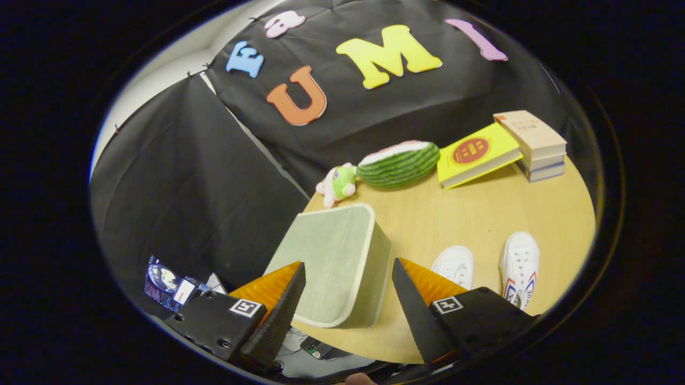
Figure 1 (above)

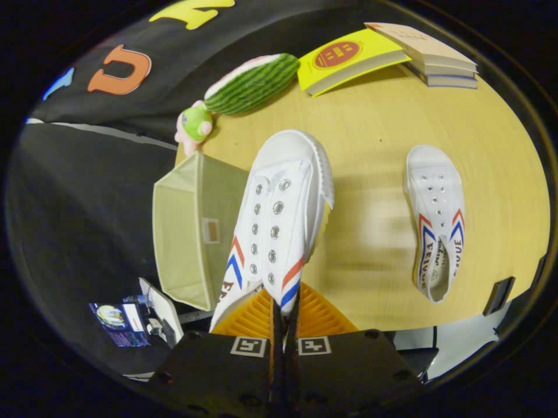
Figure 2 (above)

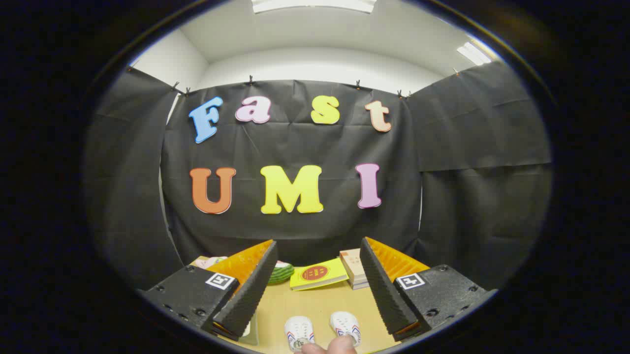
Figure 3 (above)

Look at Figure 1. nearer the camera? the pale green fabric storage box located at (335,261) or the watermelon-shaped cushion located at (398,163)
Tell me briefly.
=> The pale green fabric storage box is closer.
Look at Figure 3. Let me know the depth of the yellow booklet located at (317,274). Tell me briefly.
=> Its depth is about 62.0 cm.
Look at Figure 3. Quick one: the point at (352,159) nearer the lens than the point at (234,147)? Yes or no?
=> no
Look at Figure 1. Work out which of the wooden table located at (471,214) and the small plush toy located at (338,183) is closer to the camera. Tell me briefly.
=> Looks like the wooden table.
